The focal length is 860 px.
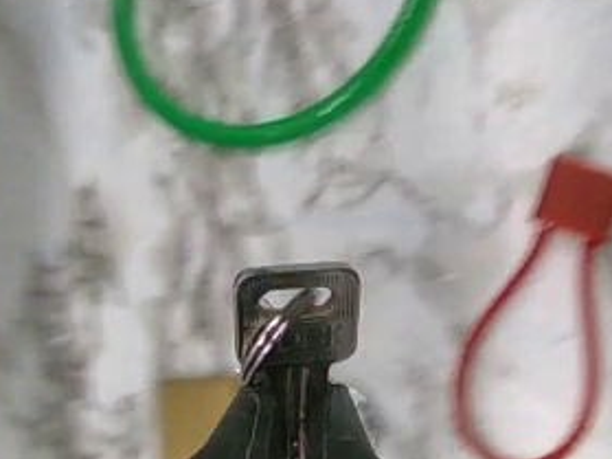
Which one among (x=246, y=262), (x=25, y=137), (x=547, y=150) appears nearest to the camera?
(x=547, y=150)

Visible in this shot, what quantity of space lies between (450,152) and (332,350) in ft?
0.962

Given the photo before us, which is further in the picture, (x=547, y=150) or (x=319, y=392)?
(x=547, y=150)

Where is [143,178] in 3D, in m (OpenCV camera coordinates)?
(-0.088, -0.027, 0.474)

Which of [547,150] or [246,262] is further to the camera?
[246,262]

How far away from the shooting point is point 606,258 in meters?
0.372

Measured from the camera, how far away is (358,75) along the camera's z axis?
0.422 m

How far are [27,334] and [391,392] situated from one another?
22.0cm

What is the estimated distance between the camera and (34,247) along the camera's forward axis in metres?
0.499

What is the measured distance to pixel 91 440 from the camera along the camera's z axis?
1.536 feet

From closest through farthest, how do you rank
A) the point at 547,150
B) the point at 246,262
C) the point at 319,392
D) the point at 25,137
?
the point at 319,392 < the point at 547,150 < the point at 246,262 < the point at 25,137

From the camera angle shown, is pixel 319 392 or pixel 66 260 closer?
pixel 319 392

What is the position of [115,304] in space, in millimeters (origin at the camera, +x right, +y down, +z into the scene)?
(-104, 41, 472)

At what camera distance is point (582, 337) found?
37.2 centimetres

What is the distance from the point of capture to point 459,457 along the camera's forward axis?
38.7 centimetres

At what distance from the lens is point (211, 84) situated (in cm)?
46.4

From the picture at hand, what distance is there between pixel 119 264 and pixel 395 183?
0.531 ft

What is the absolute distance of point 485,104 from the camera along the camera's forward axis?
40.3 centimetres

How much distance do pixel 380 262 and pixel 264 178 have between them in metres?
0.077

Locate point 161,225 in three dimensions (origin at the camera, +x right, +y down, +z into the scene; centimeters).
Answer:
(-7.7, -0.2, 46.6)

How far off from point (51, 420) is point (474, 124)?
0.923ft

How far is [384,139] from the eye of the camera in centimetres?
42.1

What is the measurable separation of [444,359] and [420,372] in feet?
0.043
